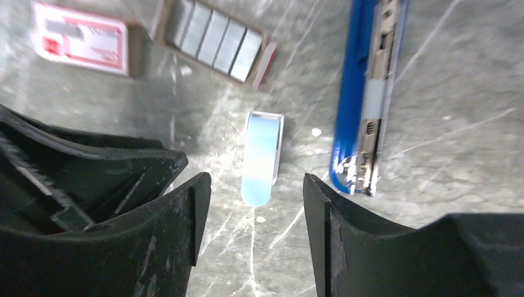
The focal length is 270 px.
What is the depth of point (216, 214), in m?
0.248
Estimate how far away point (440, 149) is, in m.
0.210
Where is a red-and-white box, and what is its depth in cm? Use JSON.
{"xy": [89, 40], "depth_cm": 19.1}
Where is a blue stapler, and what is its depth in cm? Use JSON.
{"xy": [377, 20], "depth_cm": 16.1}
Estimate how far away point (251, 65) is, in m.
0.195
